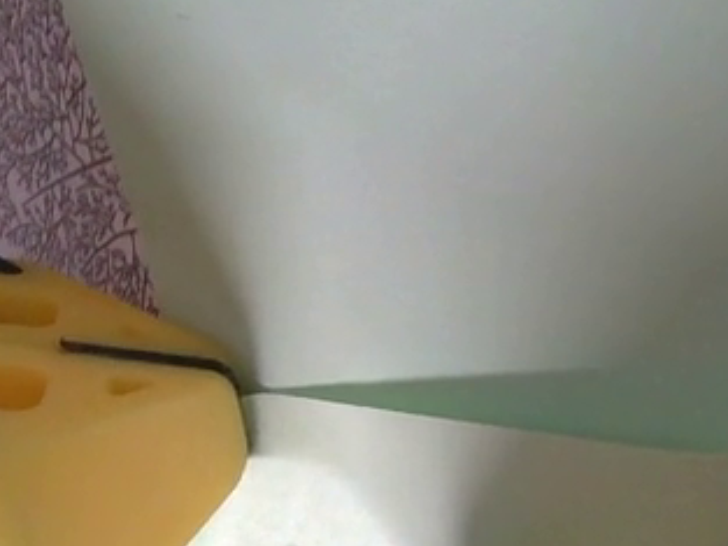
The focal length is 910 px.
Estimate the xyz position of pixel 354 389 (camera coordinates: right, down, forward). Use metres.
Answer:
(-0.001, 0.014, 0.107)

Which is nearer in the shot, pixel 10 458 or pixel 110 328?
pixel 10 458

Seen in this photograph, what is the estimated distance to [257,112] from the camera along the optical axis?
108mm

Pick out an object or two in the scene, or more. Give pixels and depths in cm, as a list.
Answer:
- soft curl (466,54): 8.4 cm

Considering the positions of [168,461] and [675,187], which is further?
[168,461]

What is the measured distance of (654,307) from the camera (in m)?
0.07

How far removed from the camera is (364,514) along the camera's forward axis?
11.0cm

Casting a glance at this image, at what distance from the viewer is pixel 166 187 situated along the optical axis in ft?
0.41

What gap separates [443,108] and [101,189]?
71 millimetres

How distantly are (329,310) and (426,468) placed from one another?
0.85 inches

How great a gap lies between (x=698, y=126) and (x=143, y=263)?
0.09m

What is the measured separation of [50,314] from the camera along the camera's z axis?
0.13 m

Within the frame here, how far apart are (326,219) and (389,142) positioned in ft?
0.05

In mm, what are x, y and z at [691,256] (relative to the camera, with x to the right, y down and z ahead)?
(26, -1, 72)

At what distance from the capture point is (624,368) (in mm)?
79

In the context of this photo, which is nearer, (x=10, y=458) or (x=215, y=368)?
(x=10, y=458)

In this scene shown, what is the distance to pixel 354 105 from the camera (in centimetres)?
9.6

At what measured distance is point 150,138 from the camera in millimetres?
127
